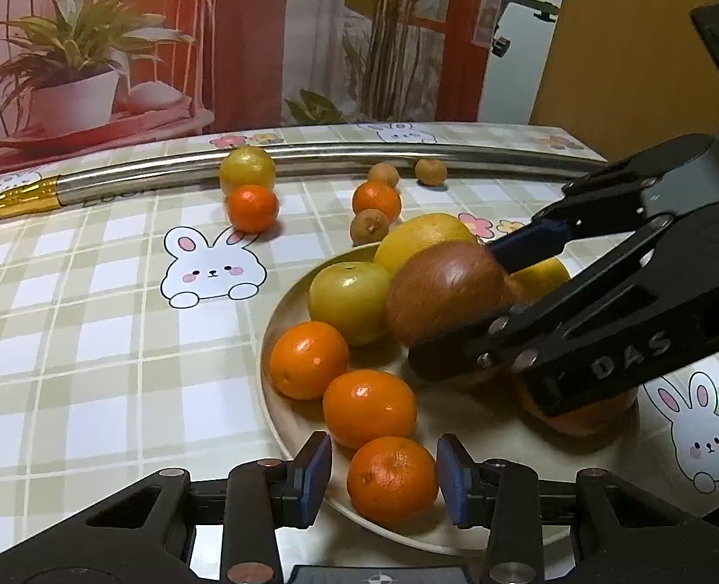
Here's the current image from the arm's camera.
Q: What's the range from the camera to pixel column 428, row 19, in mm? No need to be exact.
A: 684 millimetres
Q: Find the depth of pixel column 652, row 321. Use mm. No need to be exact.
A: 81 millimetres
Q: Tell me the distance between the camera and pixel column 340, row 146. Use mm. No need to be exact.
A: 402 millimetres
Q: camera to pixel column 684, row 355 distance pls
Use mm. No need to be exact.
A: 81 millimetres
Q: Could you estimate how far pixel column 203, row 392 is from the camera, in mm? No need to be exact.
A: 216 millimetres
Q: Along the viewing direction, how far away is pixel column 674, row 382, in mm? No need to be exact.
A: 243 millimetres
Q: Less than 250 millimetres from the camera: is that where pixel column 641, row 68 is? Reply YES or NO.
A: NO
